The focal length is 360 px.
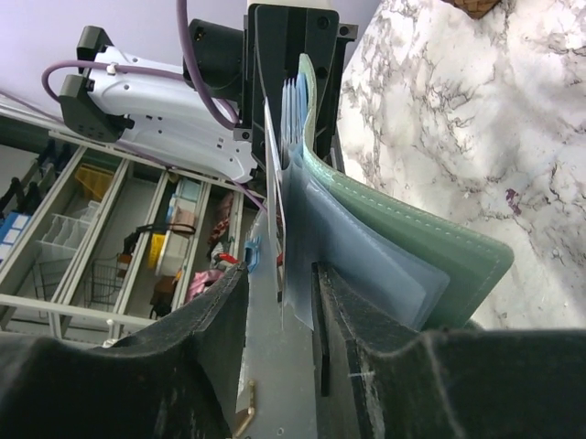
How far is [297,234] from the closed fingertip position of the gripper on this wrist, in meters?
0.016

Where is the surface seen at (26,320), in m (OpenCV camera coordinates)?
(-1.652, 0.603, 2.169)

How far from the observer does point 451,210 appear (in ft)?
1.089

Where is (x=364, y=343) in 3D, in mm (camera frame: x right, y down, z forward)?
(13, 22, 65)

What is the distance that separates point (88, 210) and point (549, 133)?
8.963 feet

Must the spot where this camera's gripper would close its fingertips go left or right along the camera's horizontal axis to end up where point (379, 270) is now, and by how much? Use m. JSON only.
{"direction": "right", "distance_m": 0.033}

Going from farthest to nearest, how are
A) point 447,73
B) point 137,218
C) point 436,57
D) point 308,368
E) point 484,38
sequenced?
1. point 137,218
2. point 308,368
3. point 436,57
4. point 447,73
5. point 484,38

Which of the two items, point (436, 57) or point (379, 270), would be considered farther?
point (436, 57)

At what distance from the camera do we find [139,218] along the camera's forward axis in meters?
2.660

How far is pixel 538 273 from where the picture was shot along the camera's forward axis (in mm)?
238

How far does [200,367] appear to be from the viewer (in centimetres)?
7.8

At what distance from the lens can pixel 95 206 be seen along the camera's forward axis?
2.489 metres

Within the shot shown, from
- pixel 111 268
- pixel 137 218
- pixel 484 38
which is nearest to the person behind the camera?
pixel 484 38

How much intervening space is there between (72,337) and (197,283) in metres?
0.818

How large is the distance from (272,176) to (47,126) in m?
0.914

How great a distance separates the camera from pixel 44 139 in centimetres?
275.1

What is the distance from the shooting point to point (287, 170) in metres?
0.142

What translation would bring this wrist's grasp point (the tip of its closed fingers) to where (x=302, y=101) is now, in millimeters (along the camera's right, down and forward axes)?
(9, -71, 4)

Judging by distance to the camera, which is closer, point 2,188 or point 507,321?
point 507,321

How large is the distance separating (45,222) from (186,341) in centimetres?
266.4

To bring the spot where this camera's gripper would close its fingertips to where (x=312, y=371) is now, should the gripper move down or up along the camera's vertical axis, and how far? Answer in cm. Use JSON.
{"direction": "down", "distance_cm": 19.6}

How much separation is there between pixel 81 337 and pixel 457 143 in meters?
2.531

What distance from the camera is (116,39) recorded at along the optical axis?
0.705 m

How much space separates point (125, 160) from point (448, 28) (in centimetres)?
283.6

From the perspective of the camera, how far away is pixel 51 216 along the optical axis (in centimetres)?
230.8

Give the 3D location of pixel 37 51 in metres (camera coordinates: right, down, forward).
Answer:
(-0.518, -0.342, 0.710)

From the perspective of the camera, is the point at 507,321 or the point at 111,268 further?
the point at 111,268
